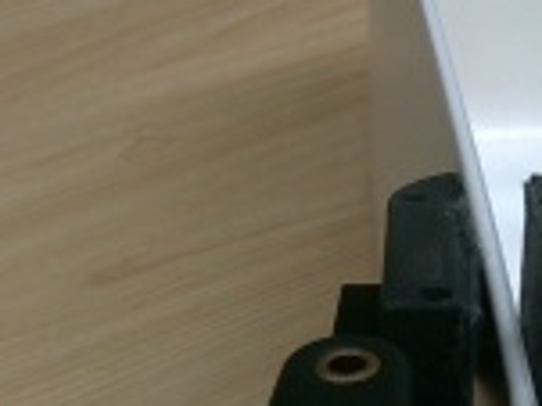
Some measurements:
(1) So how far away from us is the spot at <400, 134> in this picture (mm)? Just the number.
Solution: 178
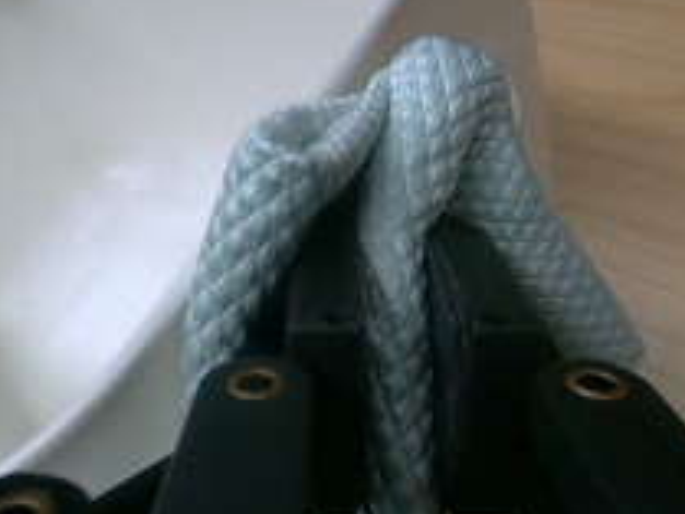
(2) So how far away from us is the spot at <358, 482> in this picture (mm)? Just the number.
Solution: 80
